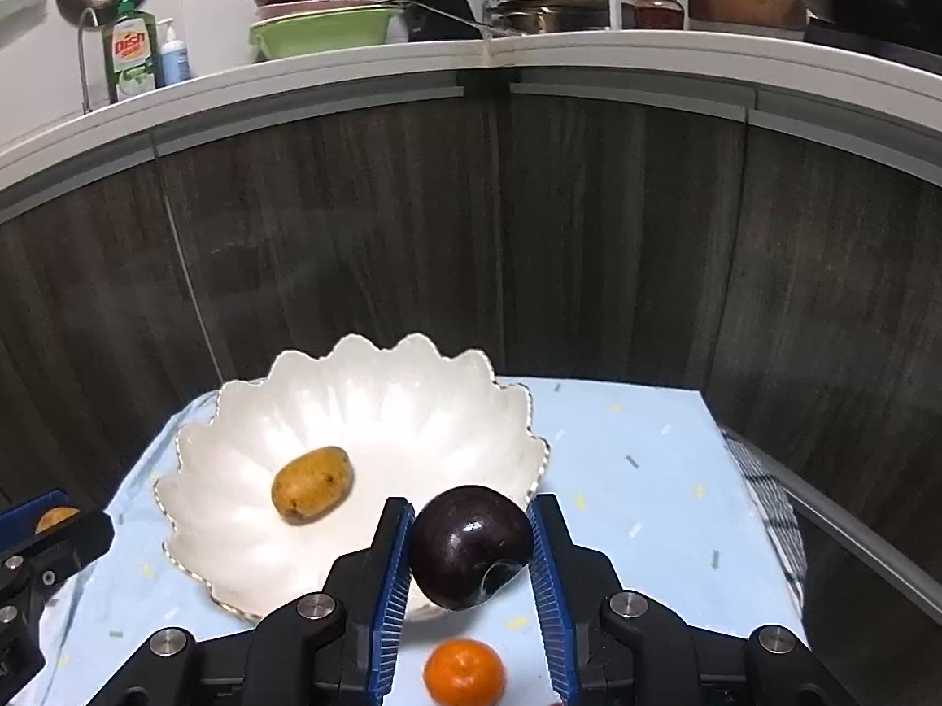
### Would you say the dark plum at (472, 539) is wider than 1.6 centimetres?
Yes.

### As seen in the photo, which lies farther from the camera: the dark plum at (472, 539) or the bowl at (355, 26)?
The bowl.

